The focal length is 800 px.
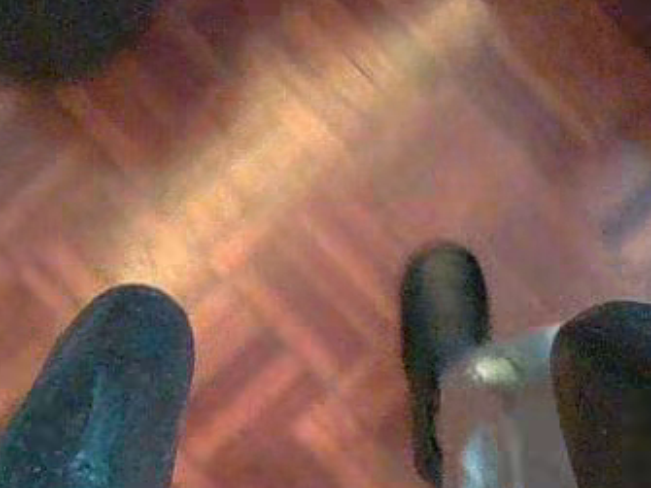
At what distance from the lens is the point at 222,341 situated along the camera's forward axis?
62.9 centimetres

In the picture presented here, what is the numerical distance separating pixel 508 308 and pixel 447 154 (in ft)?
0.43

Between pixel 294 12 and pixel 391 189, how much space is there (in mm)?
161

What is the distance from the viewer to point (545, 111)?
62.9 cm

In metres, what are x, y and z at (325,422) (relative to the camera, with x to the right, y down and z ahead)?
(-0.001, 0.144, 0.620)

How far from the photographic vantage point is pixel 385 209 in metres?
0.63

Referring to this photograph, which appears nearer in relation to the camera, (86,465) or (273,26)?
(86,465)

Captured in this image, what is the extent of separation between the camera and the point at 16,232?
0.64 meters

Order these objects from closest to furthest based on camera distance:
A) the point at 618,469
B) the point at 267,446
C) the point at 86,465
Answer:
the point at 86,465, the point at 618,469, the point at 267,446

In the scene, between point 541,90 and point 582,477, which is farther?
point 541,90

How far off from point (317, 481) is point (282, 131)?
28.2cm

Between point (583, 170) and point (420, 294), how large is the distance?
0.17m

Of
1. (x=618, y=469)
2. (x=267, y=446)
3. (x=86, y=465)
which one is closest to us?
(x=86, y=465)

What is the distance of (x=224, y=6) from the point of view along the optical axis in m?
0.64

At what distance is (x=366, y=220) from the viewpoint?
0.63 meters

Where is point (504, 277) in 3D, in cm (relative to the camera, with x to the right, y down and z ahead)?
(14.2, 2.7, 63.1)

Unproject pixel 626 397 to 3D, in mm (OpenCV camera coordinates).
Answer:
(33, 17, 84)

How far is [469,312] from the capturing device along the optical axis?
0.59 metres

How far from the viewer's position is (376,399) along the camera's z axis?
619 millimetres

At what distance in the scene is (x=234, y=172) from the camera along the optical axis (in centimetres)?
63.3

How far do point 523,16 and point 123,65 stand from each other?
0.32 meters

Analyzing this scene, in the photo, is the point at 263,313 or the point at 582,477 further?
the point at 263,313

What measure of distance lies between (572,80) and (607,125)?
0.04 meters
